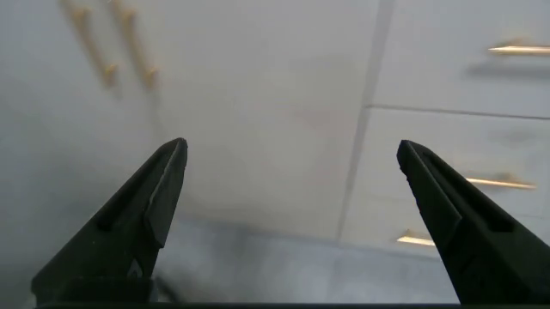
(1) Which is the far one, pixel (374,161) or pixel (274,297)?
Solution: Pixel (274,297)
(2) How far away from the viewer does pixel (367,28) sit?
Solution: About 36.8 centimetres
(3) Q: distance between pixel (274,297) and pixel (534,220)?
Solution: About 61.8 centimetres
(4) Along the viewing direction, how far away is pixel (534,220)?
Solution: About 59.9 centimetres
(5) Tell me the distance from the camera to pixel (198,158).
Solution: About 67.5 centimetres
(6) Let me know the depth of pixel (279,27).
Solution: About 38.9 centimetres
(7) Give me the depth of pixel (27,24).
Solution: About 45.6 centimetres
